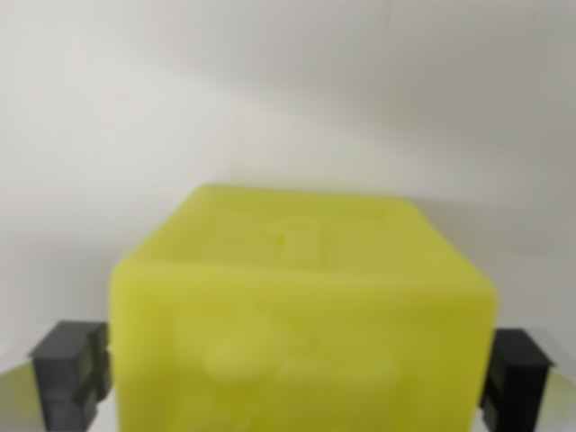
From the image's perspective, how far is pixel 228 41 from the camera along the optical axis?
0.342 feet

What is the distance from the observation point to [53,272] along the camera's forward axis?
12.2 cm

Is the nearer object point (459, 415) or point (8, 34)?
point (459, 415)

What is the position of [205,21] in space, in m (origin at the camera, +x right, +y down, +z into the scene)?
(-0.020, -0.044, 0.103)

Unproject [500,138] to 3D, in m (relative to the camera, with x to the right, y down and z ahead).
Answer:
(0.050, -0.019, 0.110)

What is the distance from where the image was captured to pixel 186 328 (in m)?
0.069

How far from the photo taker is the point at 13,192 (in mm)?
115

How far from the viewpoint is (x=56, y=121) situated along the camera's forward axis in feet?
0.361

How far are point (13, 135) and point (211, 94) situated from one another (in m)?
0.050

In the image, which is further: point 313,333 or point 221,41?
point 221,41

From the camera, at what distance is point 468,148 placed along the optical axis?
11.1 centimetres

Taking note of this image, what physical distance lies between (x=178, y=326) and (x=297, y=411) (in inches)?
0.92

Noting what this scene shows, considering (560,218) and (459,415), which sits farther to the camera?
(560,218)

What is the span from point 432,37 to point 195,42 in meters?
0.054

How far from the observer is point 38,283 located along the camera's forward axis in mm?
123

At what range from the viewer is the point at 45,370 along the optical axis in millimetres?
86

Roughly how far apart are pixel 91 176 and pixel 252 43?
2.02 inches

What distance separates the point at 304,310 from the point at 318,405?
17 millimetres

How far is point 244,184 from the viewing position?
0.373 feet

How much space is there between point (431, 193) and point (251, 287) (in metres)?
0.064

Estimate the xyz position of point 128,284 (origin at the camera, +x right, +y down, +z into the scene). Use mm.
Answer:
(-24, 10, 67)
